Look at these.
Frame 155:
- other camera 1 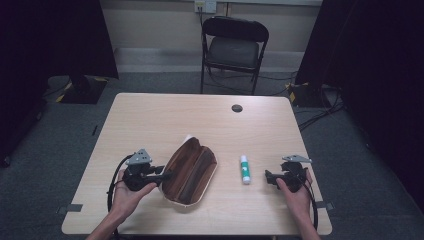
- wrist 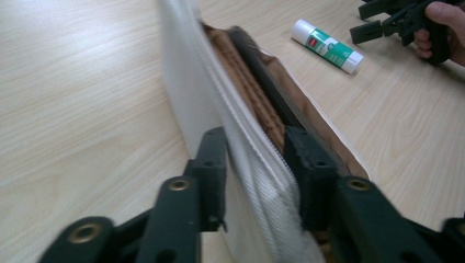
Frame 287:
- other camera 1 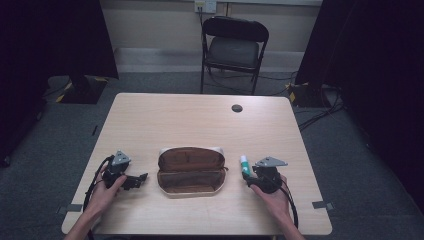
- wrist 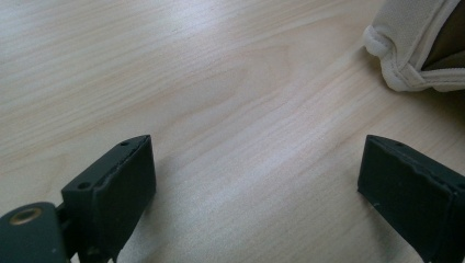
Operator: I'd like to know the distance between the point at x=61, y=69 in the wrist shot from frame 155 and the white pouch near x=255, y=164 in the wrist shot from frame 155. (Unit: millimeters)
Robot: It's about 228 mm.
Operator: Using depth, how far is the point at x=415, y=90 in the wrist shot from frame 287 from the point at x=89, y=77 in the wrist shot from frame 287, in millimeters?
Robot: About 177 mm.
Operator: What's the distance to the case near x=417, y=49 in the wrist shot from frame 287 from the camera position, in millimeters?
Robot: The case near x=417, y=49 in the wrist shot from frame 287 sits about 109 mm away.
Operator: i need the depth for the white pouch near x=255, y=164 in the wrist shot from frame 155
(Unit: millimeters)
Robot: Looks like 92 mm.
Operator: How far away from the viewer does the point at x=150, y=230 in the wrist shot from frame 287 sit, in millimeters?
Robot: I'd say 97 mm.
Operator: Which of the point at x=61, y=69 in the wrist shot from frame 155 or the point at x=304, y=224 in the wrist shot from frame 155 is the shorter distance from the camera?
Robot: The point at x=304, y=224 in the wrist shot from frame 155, I think.
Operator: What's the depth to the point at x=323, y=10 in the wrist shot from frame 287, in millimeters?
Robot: Its depth is about 159 mm.
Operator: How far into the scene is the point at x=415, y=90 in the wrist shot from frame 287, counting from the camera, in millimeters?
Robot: Depth: 123 mm.
